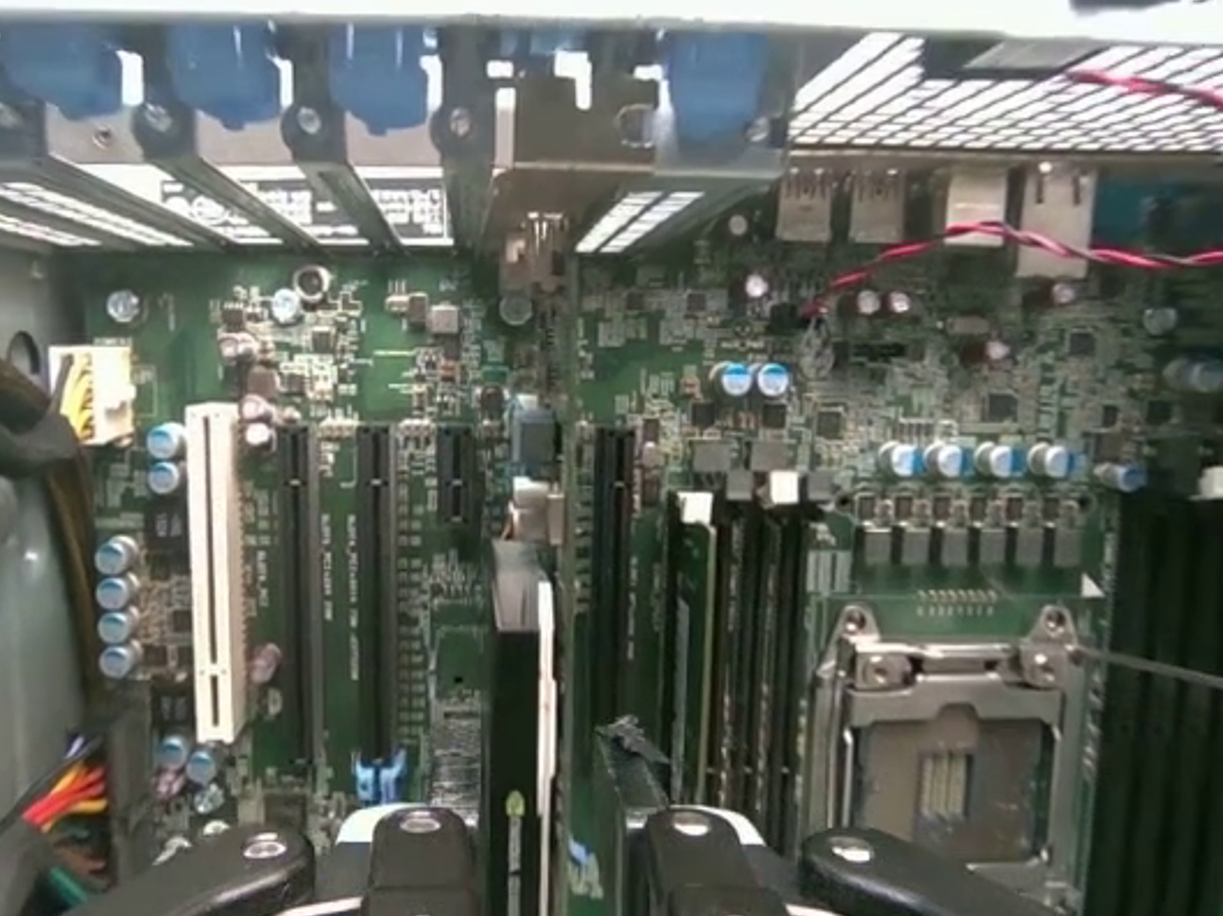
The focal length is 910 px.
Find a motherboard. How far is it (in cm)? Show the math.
Position in the image: (814, 516)
Opposite edges: (103, 643), (1116, 549)
Size in pixels = √((1116 − 103)² + (643 − 549)²) = 1017 px
Actual size ≈ 27.1 cm
Distance = focal length × actual size / size in pixels = 910 × 27.1 / 1017 = 24.2 cm
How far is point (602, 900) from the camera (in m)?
0.25
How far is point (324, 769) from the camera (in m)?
0.25
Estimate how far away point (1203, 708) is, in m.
0.25
